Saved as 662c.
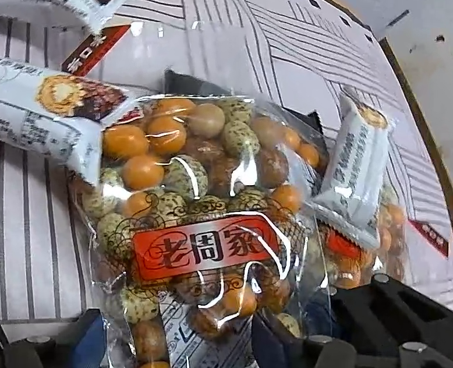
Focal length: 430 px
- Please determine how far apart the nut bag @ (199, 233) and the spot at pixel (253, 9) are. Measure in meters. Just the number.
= 0.261
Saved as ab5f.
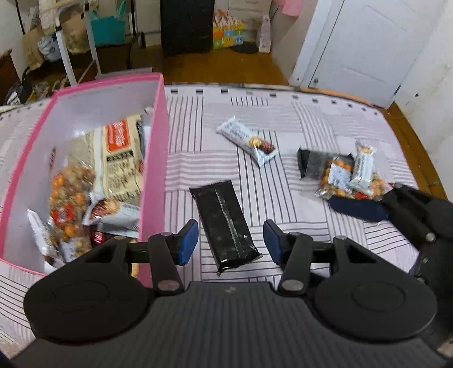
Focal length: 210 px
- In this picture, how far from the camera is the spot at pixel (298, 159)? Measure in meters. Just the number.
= 0.355
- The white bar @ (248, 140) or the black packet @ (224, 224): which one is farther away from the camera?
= white bar
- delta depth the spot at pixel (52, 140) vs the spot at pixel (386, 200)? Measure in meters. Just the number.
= 0.112
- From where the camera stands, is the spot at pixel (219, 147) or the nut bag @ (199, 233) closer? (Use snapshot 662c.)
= nut bag @ (199, 233)
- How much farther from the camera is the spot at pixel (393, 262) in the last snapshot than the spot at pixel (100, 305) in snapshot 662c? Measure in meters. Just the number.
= 0.100
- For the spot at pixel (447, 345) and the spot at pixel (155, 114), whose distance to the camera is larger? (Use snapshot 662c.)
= spot at pixel (155, 114)
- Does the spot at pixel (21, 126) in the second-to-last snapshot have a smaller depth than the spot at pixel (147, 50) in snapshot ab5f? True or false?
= true
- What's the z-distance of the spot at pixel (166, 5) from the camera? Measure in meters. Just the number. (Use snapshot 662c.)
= 0.284
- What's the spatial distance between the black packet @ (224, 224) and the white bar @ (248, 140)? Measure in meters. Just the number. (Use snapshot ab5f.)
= 0.138
